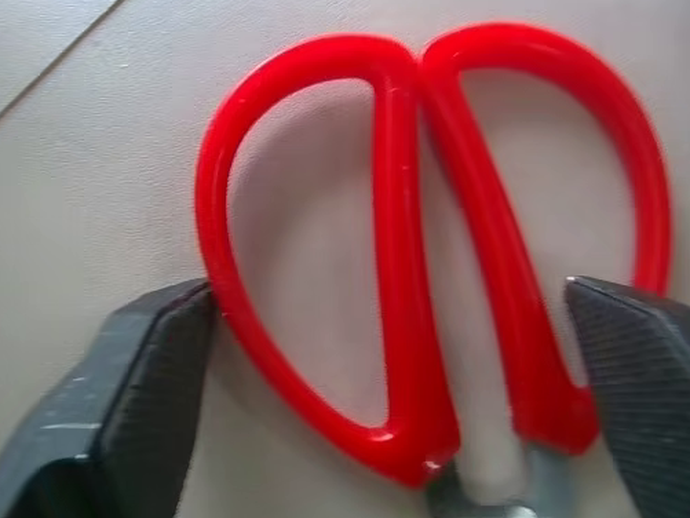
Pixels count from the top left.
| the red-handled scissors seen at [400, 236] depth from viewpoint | 94 mm |
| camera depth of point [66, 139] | 104 mm |
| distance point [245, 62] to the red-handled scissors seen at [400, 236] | 47 mm |
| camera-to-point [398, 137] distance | 96 mm |
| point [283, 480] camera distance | 94 mm |
